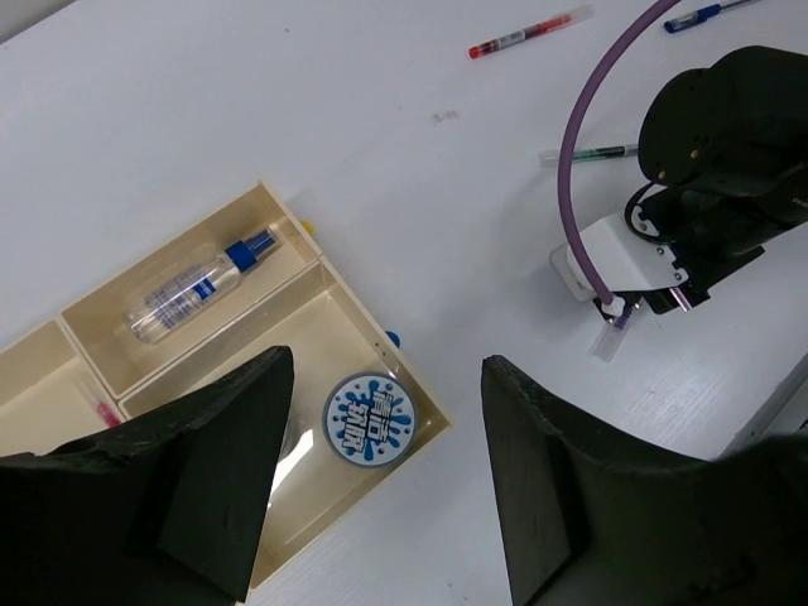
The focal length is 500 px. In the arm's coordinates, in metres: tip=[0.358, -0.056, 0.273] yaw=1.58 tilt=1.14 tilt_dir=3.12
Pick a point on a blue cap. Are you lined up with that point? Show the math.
Blue cap: at (245, 253)
Going straight down, the gripper lands at: (375, 404)
Gap right in the image ≈ -0.105 m
Gap up in the image ≈ 0.119 m
Image right, in the arm's axes = (cos(yaw), sin(yaw)) = (cos(1.58), sin(1.58)) = (-0.009, 1.000)
Image up, in the arm's axes = (-sin(yaw), cos(yaw)) = (-1.000, -0.009)
Move = gap right × image right + gap up × image up = -0.105 × (-0.009, 1.000) + 0.119 × (-1.000, -0.009) = (-0.118, -0.106) m
New position = tip + move = (0.358, -0.056) + (-0.118, -0.106) = (0.240, -0.162) m
Distance to move = √((-0.118)² + (-0.106)²) = 0.159 m
Lined up (within 0.02 m)? 0.159 ≥ 0.02, so no
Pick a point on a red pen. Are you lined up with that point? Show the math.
Red pen: at (500, 44)
Going straight down, the gripper lands at: (375, 404)
Gap right in the image ≈ 0.114 m
Gap up in the image ≈ 0.351 m
Image right, in the arm's axes = (cos(yaw), sin(yaw)) = (cos(1.58), sin(1.58)) = (-0.009, 1.000)
Image up, in the arm's axes = (-sin(yaw), cos(yaw)) = (-1.000, -0.009)
Move = gap right × image right + gap up × image up = 0.114 × (-0.009, 1.000) + 0.351 × (-1.000, -0.009) = (-0.352, 0.111) m
New position = tip + move = (0.358, -0.056) + (-0.352, 0.111) = (0.006, 0.055) m
Distance to move = √((-0.352)² + 0.111²) = 0.369 m
Lined up (within 0.02 m)? 0.369 ≥ 0.02, so no
